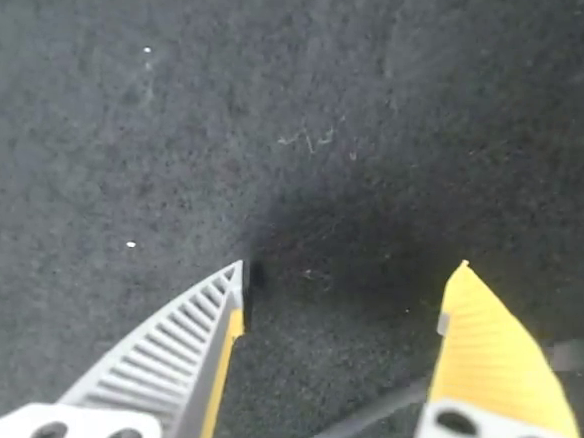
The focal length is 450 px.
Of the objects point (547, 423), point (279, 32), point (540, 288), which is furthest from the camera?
point (540, 288)

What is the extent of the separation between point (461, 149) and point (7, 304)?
5.21 inches

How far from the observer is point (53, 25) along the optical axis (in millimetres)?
105

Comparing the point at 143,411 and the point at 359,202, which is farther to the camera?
the point at 359,202

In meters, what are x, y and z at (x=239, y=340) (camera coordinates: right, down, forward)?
(-0.015, 0.035, 0.133)

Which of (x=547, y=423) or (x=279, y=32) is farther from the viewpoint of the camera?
(x=279, y=32)

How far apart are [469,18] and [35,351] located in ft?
0.487

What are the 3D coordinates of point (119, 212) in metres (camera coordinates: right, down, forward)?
(-0.046, -0.002, 0.120)

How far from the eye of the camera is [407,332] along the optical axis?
13.2cm

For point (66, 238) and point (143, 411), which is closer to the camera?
point (143, 411)

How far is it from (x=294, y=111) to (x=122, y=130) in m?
0.044

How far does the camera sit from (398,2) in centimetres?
10.4

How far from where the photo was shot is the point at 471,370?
0.288 feet

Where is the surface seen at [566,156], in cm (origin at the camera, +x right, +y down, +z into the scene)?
(6.8, -1.6, 11.7)

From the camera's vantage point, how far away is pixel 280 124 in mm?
113

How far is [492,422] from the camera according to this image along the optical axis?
7.2cm

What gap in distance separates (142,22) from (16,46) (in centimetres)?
3.2

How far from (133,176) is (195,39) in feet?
0.125

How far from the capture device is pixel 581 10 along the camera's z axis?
10.6cm

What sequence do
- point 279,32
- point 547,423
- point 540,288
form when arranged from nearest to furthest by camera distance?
point 547,423, point 279,32, point 540,288

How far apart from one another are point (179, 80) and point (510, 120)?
8.1 cm

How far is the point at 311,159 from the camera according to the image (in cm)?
11.6

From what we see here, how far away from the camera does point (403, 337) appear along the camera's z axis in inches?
5.23
